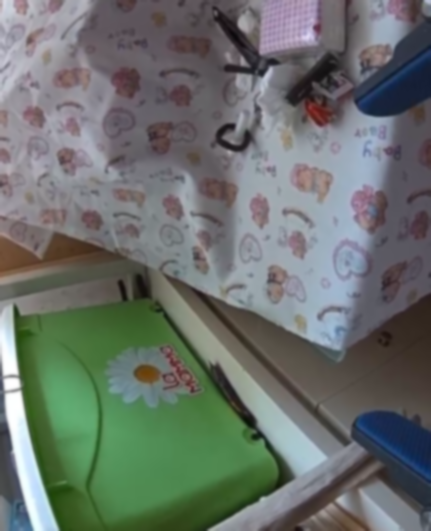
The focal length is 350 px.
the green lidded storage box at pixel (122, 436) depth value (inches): 13
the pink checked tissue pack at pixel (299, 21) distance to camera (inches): 8
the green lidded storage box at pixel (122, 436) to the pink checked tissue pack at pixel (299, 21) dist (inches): 16
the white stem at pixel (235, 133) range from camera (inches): 13
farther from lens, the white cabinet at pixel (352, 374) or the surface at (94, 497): white cabinet at pixel (352, 374)
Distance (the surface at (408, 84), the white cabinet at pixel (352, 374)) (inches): 15
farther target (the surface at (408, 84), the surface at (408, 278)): surface at (408, 278)
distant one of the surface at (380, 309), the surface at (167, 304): surface at (167, 304)
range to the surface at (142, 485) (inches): 12
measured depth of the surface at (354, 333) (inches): 11
